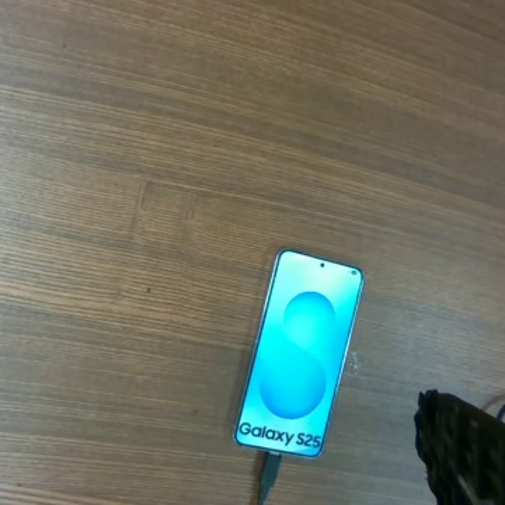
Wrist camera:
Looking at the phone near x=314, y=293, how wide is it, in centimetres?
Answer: roughly 6.8 cm
